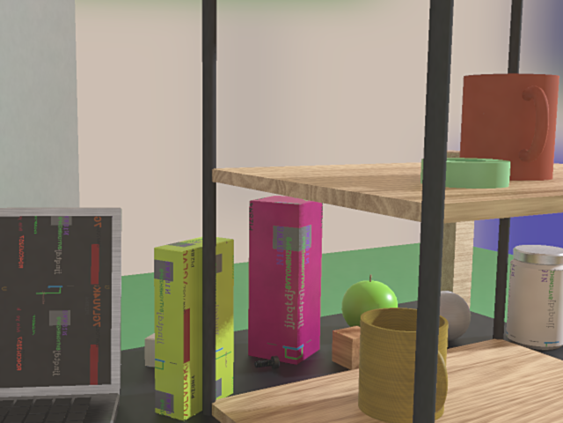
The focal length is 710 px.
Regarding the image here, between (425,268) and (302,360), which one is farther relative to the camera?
(302,360)

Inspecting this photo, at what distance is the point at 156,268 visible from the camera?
70.0 cm

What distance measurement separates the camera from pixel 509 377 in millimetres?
801

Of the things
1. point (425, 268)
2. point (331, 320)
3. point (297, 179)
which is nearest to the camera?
point (425, 268)

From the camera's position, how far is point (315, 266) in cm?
89.2

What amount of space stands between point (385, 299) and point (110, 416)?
1.394 ft

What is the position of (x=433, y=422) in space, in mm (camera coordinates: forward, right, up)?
(445, 95, -132)

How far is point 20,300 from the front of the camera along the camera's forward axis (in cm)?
73.7

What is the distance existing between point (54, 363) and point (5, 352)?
5.0 cm

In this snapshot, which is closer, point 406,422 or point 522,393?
point 406,422

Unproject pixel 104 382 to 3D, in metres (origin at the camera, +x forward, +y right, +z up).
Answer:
(0.740, -0.184, -0.177)

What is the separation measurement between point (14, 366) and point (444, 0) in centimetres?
56.3

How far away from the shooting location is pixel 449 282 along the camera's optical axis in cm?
241.4

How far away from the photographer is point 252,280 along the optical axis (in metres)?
0.88

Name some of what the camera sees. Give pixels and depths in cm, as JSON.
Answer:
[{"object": "bolt", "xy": [268, 363], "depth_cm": 84.7}, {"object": "mug", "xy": [511, 122], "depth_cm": 59.9}, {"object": "box", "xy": [187, 325], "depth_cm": 69.5}]

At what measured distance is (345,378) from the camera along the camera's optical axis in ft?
2.60

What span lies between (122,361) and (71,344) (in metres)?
0.14

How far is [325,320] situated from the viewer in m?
1.06
